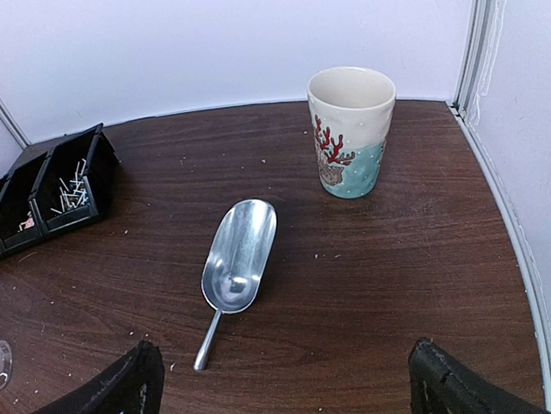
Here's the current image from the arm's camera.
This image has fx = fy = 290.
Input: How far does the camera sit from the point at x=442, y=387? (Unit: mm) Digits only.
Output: 67
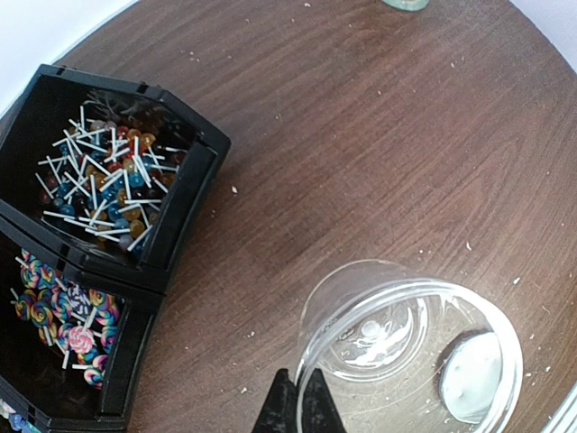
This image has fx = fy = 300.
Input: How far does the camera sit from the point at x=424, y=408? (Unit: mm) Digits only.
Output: 214
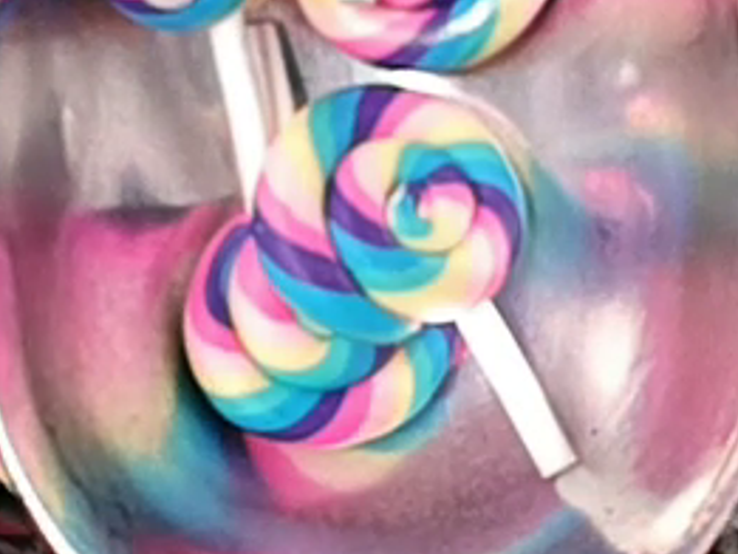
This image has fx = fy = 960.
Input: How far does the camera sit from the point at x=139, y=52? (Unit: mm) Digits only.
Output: 121
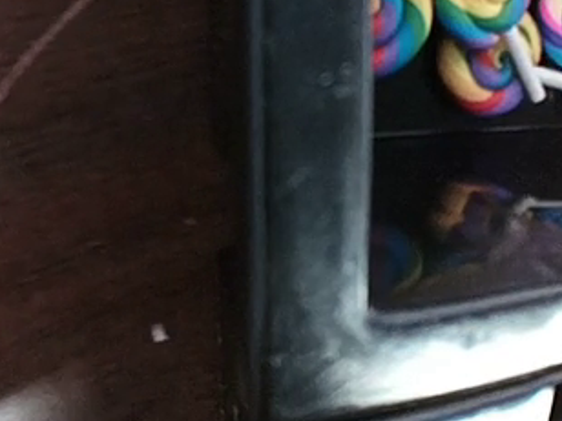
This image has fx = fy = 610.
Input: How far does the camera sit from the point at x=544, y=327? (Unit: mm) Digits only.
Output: 66
